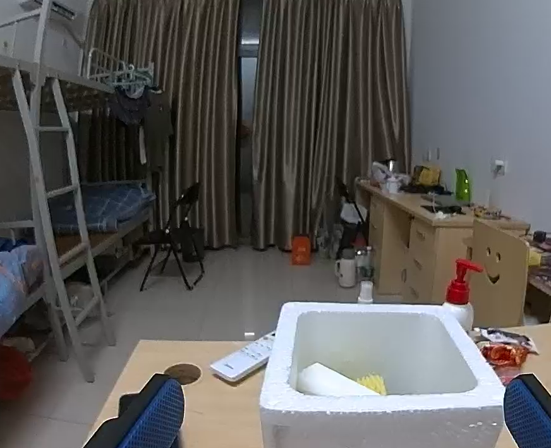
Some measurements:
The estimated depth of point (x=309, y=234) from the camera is 375.4 centimetres.
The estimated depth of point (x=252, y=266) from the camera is 335.6 centimetres.
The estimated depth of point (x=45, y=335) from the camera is 184.6 centimetres.
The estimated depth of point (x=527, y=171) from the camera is 171.8 centimetres.
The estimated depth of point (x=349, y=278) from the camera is 285.8 centimetres.
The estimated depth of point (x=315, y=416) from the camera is 22.0 centimetres.
